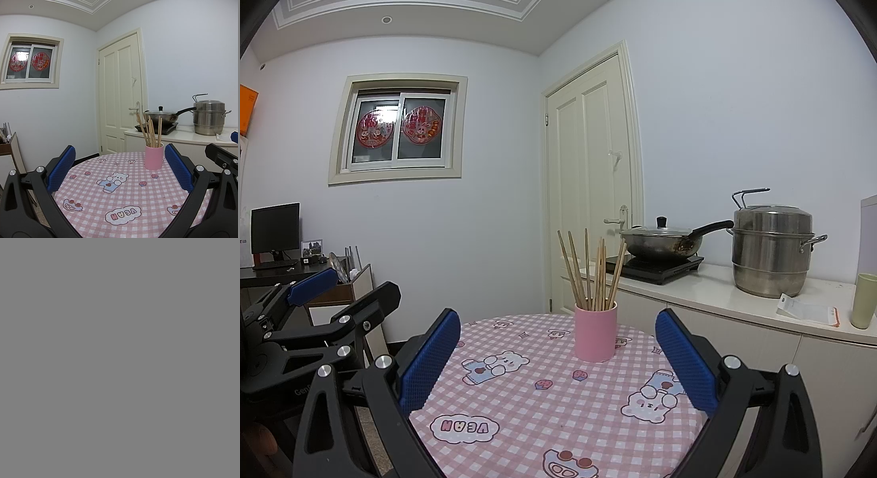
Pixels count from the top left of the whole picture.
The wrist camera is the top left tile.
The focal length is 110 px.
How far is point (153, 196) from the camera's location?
10.99 inches

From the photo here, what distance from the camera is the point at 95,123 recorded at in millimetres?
1967

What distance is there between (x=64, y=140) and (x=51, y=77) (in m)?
0.966

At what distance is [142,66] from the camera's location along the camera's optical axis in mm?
1232

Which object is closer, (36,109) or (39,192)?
(39,192)

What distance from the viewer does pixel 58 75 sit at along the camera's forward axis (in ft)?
4.639

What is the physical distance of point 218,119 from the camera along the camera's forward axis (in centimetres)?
53.3

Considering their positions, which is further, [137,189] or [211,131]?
[211,131]

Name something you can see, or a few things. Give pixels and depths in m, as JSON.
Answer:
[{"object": "pink checked cloth", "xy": [119, 192], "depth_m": 0.312}, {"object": "pink cup", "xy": [153, 157], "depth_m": 0.427}]

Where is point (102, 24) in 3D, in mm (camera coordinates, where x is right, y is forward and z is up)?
(-312, 1568, 1771)

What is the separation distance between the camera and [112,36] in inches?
59.57

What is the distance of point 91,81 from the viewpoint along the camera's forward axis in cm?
183.7

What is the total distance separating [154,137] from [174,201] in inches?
12.22

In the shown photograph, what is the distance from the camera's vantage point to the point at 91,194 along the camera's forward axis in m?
0.298

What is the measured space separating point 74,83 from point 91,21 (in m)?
1.228

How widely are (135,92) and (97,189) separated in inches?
47.46

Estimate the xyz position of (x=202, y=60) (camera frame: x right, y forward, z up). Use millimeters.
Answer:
(818, 771, 553)

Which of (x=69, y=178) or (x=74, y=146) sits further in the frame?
(x=74, y=146)
